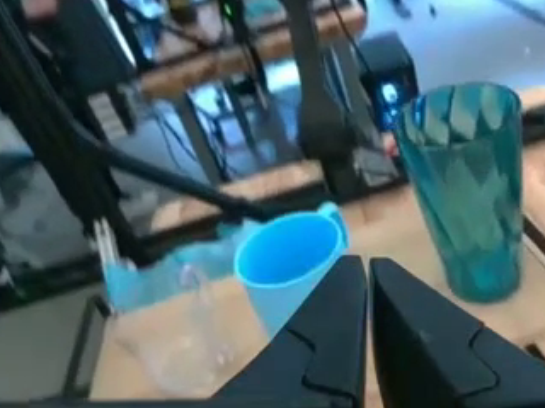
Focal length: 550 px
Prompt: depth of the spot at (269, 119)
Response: 325.3 cm.

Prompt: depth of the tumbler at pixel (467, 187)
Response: 35.7 cm.

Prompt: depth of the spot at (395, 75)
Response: 226.3 cm.

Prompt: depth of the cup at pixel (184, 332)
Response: 52.3 cm.

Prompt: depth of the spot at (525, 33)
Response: 322.6 cm.

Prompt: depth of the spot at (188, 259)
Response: 79.0 cm.

